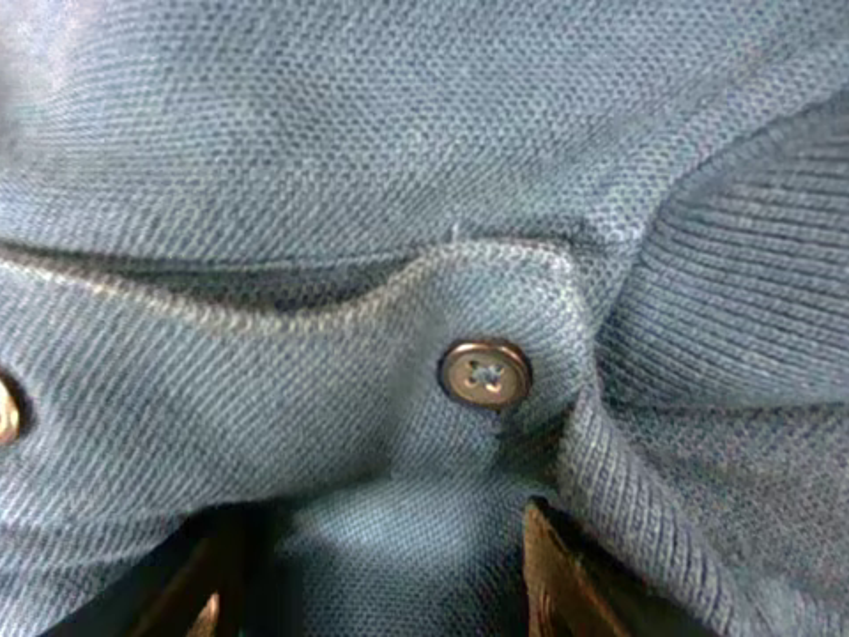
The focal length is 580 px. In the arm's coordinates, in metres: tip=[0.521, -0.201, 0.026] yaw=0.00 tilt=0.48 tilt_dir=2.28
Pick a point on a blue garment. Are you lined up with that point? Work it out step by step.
Blue garment: pixel (275, 193)
Going straight down, the gripper lands at: (383, 523)
Error right in the image ~ -0.008 m
Error up in the image ~ 0.052 m
Image right, in the arm's axes = (cos(yaw), sin(yaw)) = (cos(0.00), sin(0.00)) = (1.000, 0.000)
Image up, in the arm's axes = (-sin(yaw), cos(yaw)) = (0.000, 1.000)
Move = error right * image right + error up * image up = -0.008 * (1.000, 0.000) + 0.052 * (0.000, 1.000) = (-0.008, 0.052) m
Goal = tip + move = (0.521, -0.201) + (-0.008, 0.052) = (0.513, -0.149) m
Distance to move = sqrt((-0.008)**2 + 0.052**2) = 0.053 m
Lined up (within 0.02 m)? 0.053 >= 0.02, so no
